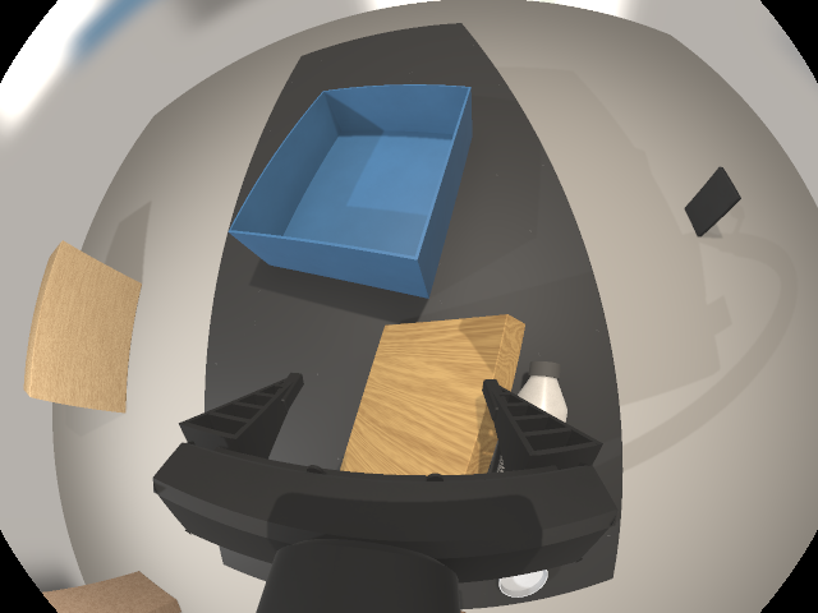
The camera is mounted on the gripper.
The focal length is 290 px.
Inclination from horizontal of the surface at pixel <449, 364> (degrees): 50 deg
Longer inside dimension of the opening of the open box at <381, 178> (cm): 26 centimeters
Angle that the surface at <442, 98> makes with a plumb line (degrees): 0 deg
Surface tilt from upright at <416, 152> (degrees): 90 deg
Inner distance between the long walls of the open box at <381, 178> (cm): 22 centimeters
